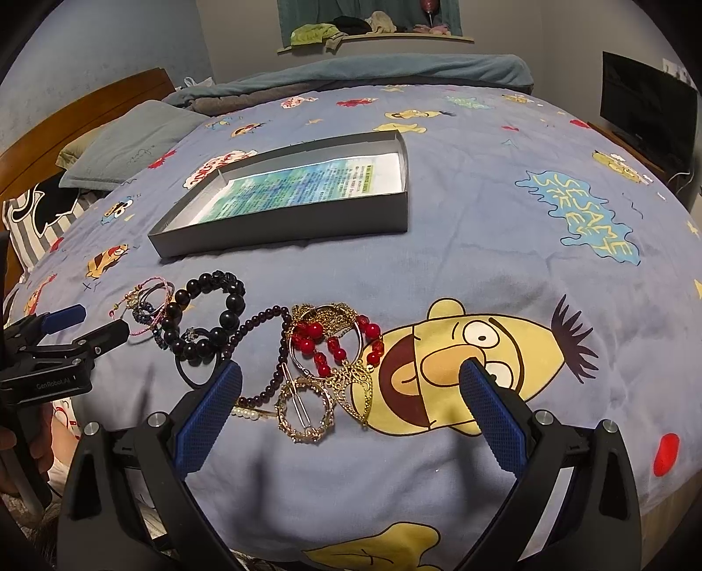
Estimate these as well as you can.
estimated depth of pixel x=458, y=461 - 11.1 cm
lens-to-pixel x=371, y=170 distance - 31.0 cm
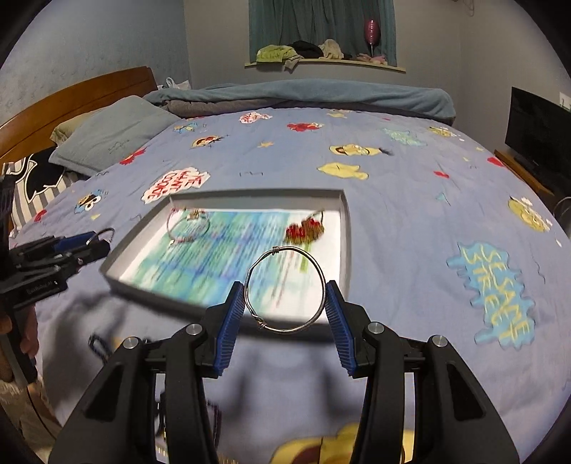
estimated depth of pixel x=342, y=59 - 166.4 cm
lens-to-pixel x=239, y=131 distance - 71.6 cm
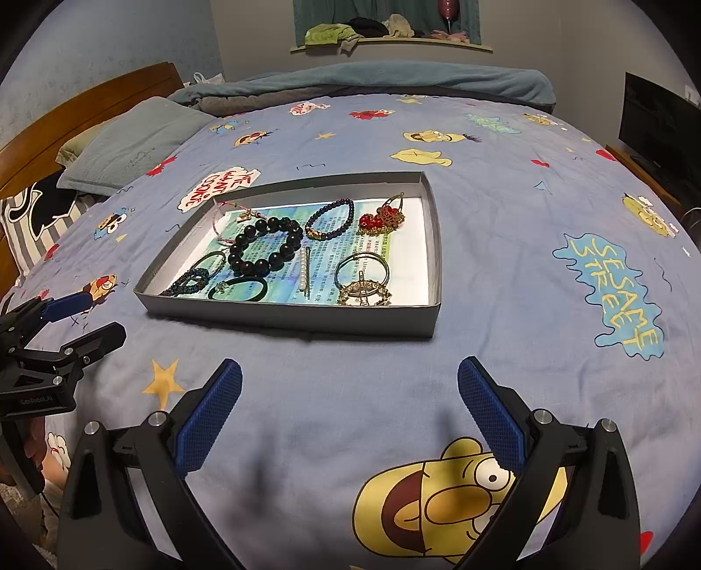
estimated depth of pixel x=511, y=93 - 72.6 cm
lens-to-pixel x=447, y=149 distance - 41.0 cm
